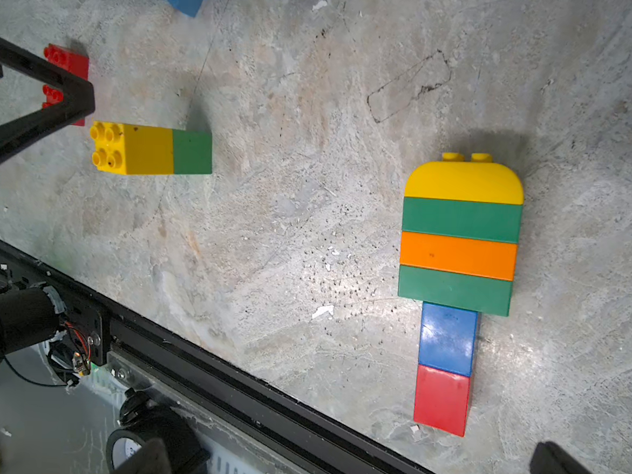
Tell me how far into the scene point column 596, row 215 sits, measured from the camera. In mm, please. ~189 millimetres
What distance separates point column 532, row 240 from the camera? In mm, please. ~206 millimetres
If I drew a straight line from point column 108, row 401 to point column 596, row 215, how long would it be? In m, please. ~0.529 metres
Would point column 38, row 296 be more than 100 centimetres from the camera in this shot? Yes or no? No
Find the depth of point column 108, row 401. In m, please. ~0.461 metres
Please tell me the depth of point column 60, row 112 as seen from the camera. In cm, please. ~20.2 centimetres
